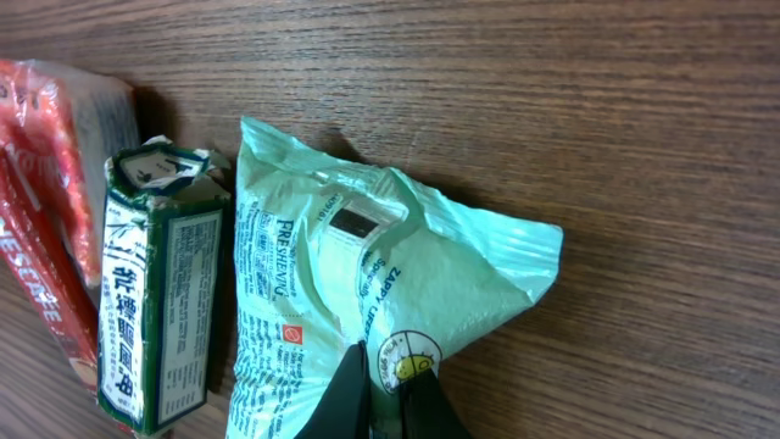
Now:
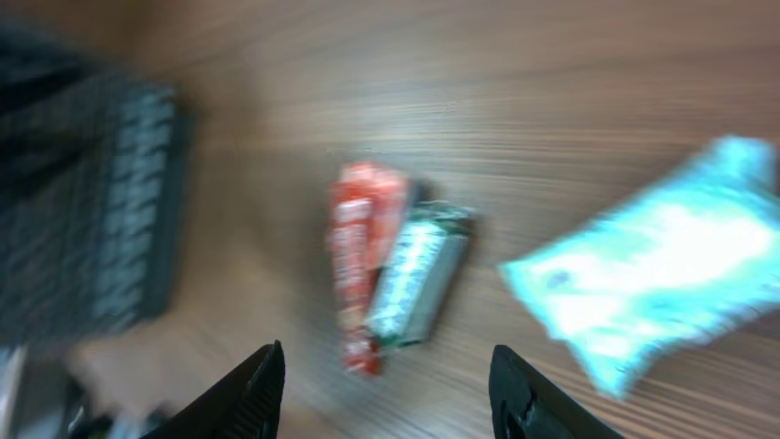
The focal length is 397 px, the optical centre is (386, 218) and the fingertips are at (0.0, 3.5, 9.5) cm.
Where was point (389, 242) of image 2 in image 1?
[90, 236]
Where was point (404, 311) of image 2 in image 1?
[132, 373]
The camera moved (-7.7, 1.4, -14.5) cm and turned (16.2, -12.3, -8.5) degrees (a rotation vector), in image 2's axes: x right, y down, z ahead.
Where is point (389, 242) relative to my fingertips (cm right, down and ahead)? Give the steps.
Match in image 1: (90, 236)
Lens distortion: small
Corrected for the turn = (90, 236) rotated by (-16.2, 12.3, 8.5) degrees = (191, 308)
Shift in x = 191 − 389 = -198 px
Pixels from centre = 191 − 386 = -195 px
Depth = (focal length × move right − pixels from centre × move ahead) ÷ shift = (397 × (-7.7) − (-195) × (-14.5)) ÷ (-198) = (-3056.9 − 2827.5) ÷ (-198) = -5884.4 ÷ (-198) = 29.7 cm
Right of the camera = (x − centre x) × depth ÷ focal length = (389 − 386) × 29.7 ÷ 397 = 0.2 cm
Down from the camera = (y − centre y) × depth ÷ focal length = (242 − 218) × 29.7 ÷ 397 = 1.8 cm
Offset = (right, down, depth) − fingertips = (0.2, 1.8, 29.7) − (0.0, 3.5, 9.5) = (0.2, -1.7, 20.2) cm
Is that point where the fingertips would close? no
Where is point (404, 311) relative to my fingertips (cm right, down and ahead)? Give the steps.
Match in image 1: (132, 373)
Lens distortion: small
Corrected for the turn = (132, 373) rotated by (-16.2, 12.3, 8.5) degrees = (185, 456)
Shift in x = 185 − 404 = -219 px
Pixels from centre = 185 − 386 = -201 px
Depth = (focal length × move right − pixels from centre × move ahead) ÷ shift = (397 × (-7.7) − (-201) × (-14.5)) ÷ (-219) = (-3056.9 − 2914.5) ÷ (-219) = -5971.4 ÷ (-219) = 27.3 cm
Right of the camera = (x − centre x) × depth ÷ focal length = (404 − 386) × 27.3 ÷ 397 = 1.2 cm
Down from the camera = (y − centre y) × depth ÷ focal length = (311 − 218) × 27.3 ÷ 397 = 6.4 cm
Offset = (right, down, depth) − fingertips = (1.2, 6.4, 27.3) − (0.0, 3.5, 9.5) = (1.2, 2.9, 17.8) cm
Is that point where the fingertips would close? no
